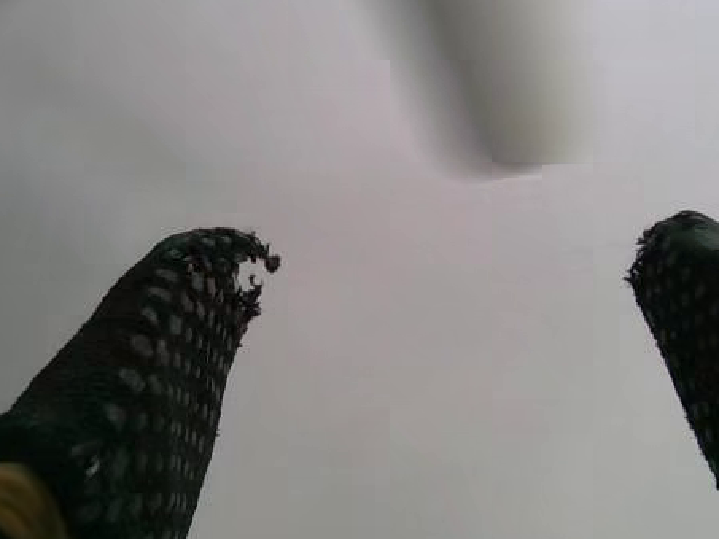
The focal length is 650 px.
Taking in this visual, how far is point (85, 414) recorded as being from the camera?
0.206 feet

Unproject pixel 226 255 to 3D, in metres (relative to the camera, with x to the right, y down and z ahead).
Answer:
(-0.018, -0.002, 0.090)

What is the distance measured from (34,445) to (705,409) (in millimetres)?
74

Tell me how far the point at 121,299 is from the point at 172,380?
0.041ft

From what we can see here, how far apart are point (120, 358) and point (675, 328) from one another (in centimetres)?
6.9

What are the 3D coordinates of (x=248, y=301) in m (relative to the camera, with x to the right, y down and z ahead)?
(-0.016, 0.004, 0.096)

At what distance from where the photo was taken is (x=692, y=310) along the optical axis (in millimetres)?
80

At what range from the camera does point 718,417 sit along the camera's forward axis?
0.245 feet

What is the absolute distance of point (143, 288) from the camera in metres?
0.077

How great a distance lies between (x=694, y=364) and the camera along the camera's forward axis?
0.080 meters

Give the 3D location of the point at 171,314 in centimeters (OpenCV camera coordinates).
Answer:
(-2.2, 0.5, 7.6)

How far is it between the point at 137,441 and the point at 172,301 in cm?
1.7

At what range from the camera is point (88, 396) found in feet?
0.211

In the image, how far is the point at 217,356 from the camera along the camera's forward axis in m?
0.084

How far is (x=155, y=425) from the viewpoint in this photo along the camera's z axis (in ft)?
0.224

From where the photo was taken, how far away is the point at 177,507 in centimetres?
7.2
